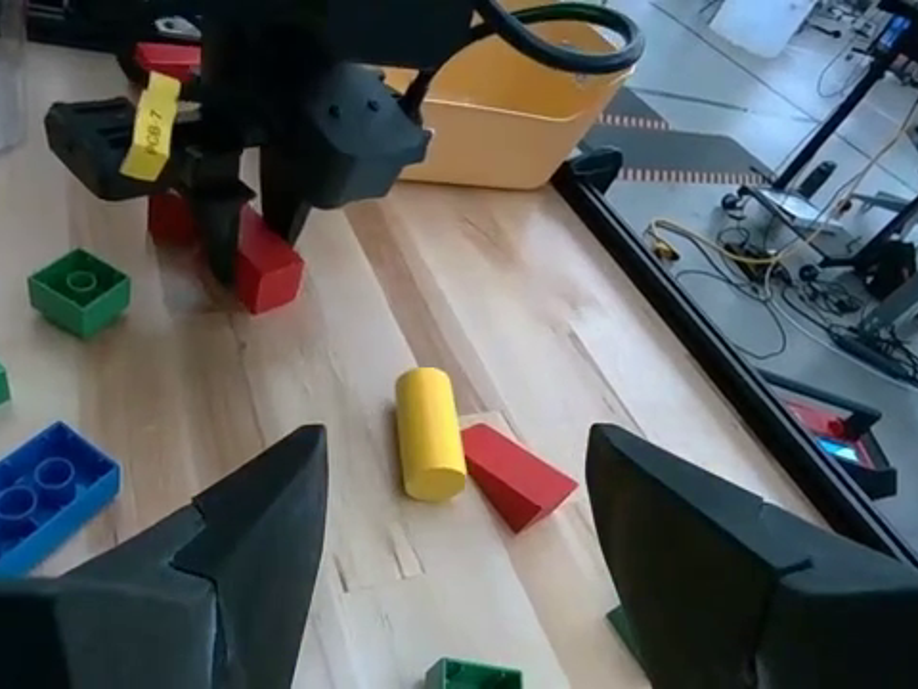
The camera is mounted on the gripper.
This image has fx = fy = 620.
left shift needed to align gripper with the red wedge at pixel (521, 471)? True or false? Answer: false
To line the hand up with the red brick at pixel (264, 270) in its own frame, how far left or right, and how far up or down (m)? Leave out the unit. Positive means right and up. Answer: -0.081, -0.021
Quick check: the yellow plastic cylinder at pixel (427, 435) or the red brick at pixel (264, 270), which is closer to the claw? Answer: yellow plastic cylinder
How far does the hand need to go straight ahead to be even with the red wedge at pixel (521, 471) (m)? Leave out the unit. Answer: 0.167
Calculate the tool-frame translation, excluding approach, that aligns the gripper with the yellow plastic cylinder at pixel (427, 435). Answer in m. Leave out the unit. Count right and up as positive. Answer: 0.003, -0.084
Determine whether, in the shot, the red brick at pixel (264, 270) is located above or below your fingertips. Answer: above
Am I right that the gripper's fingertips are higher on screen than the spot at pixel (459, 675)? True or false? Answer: true
